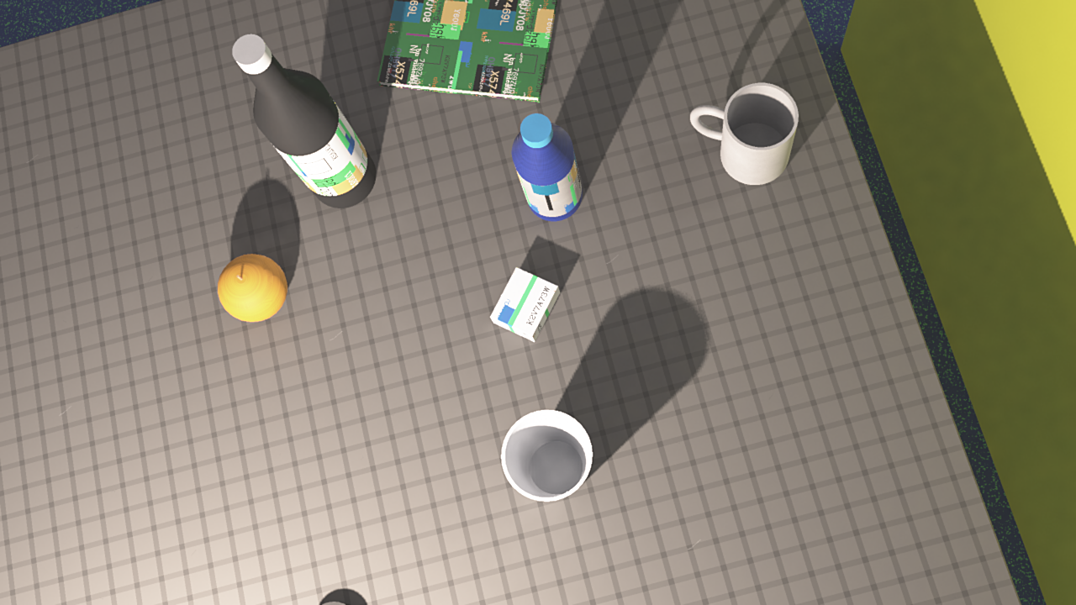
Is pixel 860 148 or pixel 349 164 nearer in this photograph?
pixel 349 164

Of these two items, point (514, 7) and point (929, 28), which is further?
point (929, 28)

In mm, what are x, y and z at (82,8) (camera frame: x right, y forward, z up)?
(-881, 2212, 569)

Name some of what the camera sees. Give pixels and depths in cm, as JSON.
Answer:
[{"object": "bottle", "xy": [306, 127], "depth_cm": 109.7}, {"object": "cup", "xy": [546, 455], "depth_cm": 117.8}]

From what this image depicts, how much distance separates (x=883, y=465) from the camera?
1141mm

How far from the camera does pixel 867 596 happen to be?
1110 mm

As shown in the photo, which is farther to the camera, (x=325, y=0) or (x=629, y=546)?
(x=325, y=0)

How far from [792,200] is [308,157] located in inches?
20.10

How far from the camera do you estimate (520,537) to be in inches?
45.79

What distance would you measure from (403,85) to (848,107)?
96.6 cm

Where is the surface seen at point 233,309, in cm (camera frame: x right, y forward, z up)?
(-32.3, 121.0, -0.8)

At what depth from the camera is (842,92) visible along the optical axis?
1.987 metres

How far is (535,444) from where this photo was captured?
116.8 cm

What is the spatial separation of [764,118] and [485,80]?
0.314m

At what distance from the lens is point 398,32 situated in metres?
1.323

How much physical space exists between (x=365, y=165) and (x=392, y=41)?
0.561 ft

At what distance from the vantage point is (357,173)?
1231 millimetres

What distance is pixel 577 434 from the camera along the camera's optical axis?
1.114m
